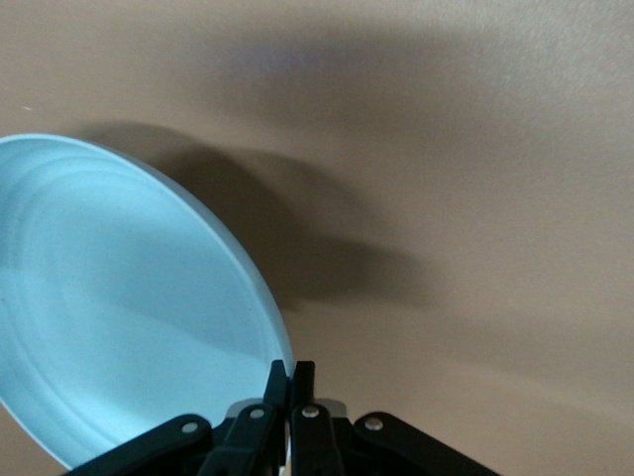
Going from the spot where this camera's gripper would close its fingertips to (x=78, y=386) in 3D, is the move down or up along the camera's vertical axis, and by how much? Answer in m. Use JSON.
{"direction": "down", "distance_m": 0.027}

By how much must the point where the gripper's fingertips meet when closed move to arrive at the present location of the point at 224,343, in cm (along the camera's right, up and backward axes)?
(-3.8, 0.6, -3.4)

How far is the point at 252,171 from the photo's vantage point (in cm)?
19.7

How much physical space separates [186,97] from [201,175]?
0.129 ft

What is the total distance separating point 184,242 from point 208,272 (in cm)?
1.8

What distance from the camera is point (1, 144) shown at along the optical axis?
0.157 m

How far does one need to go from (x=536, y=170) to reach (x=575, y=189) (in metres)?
0.018

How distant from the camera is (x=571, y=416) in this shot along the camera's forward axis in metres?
0.212

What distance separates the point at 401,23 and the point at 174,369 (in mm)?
206

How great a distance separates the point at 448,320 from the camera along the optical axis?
20.6 cm

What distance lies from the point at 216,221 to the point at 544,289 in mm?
156

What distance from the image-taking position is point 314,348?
9.37 inches

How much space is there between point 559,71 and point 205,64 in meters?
0.151

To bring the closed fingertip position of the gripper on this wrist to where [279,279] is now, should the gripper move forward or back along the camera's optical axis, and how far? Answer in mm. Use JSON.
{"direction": "forward", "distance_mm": 58}

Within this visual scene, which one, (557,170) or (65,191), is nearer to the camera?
(557,170)

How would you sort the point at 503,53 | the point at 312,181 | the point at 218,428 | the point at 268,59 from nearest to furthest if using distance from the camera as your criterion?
1. the point at 218,428
2. the point at 503,53
3. the point at 268,59
4. the point at 312,181

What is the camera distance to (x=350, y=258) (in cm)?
20.4

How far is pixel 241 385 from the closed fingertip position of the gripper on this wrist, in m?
0.048

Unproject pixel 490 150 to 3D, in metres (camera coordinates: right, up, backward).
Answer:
(0.074, 0.038, -0.164)

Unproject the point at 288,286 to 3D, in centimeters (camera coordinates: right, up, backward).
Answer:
(-1.8, -2.7, -22.2)

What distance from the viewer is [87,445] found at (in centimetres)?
21.8

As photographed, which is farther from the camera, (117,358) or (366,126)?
(117,358)

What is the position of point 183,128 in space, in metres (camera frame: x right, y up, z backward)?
(-0.070, 0.057, -0.196)

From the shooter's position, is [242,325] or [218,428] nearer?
[218,428]

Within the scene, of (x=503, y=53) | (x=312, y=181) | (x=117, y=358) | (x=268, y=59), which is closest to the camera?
(x=503, y=53)

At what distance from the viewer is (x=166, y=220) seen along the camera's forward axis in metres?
0.177

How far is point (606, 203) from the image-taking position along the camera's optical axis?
0.161 metres
